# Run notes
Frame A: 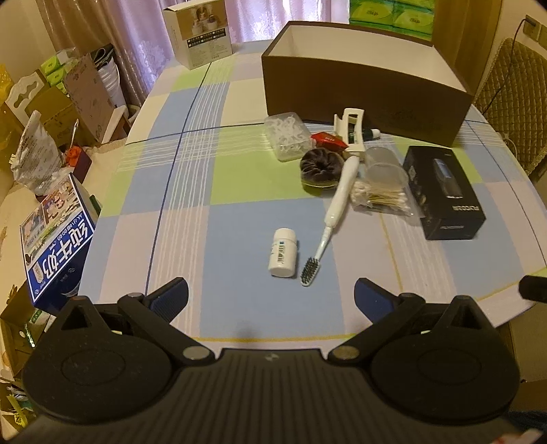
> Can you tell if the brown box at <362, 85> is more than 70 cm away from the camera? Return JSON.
{"result": false}
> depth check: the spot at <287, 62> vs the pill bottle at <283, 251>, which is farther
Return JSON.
{"result": "spot at <287, 62>"}
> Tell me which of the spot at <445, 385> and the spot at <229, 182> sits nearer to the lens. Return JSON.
{"result": "spot at <445, 385>"}
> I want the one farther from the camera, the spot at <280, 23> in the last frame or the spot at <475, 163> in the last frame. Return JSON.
{"result": "spot at <280, 23> in the last frame"}
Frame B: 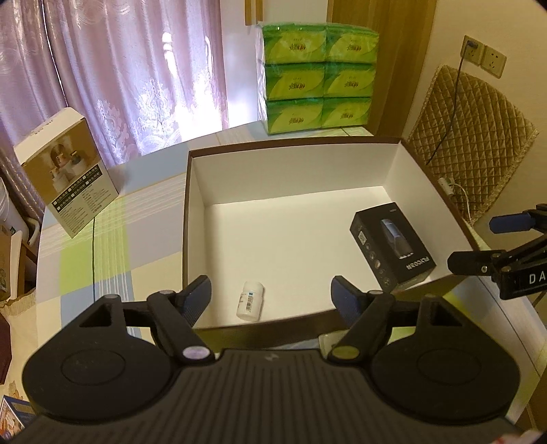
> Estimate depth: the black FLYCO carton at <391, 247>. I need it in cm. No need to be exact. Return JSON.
{"result_cm": 32}
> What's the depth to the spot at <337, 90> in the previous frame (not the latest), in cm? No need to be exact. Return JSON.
{"result_cm": 35}
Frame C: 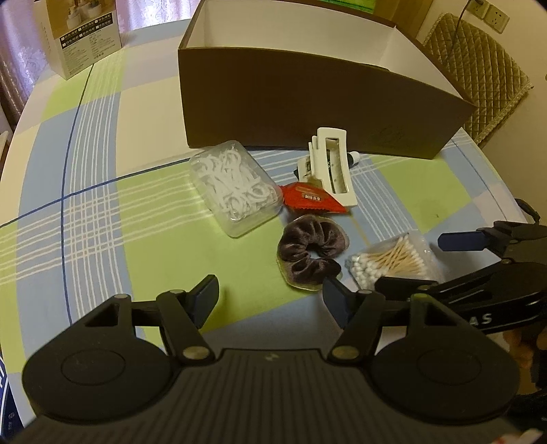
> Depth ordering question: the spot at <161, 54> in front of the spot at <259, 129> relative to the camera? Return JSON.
{"result": false}
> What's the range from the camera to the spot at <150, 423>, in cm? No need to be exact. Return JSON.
{"result_cm": 3}
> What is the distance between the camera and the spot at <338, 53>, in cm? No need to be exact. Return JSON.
{"result_cm": 39}
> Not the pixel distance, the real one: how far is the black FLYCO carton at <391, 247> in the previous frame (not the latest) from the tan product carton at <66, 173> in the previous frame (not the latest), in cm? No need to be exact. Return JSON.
{"result_cm": 52}
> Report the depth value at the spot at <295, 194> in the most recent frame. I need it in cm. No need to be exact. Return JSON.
{"result_cm": 19}
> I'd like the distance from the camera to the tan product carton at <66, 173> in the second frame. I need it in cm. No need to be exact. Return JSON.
{"result_cm": 33}
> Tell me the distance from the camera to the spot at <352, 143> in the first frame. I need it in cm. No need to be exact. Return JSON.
{"result_cm": 35}
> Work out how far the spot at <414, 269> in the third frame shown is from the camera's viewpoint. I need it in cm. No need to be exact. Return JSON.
{"result_cm": 19}
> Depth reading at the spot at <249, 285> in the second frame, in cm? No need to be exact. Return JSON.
{"result_cm": 32}
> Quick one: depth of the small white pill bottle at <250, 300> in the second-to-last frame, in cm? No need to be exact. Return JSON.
{"result_cm": 30}
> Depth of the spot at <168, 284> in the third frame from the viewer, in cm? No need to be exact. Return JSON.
{"result_cm": 20}
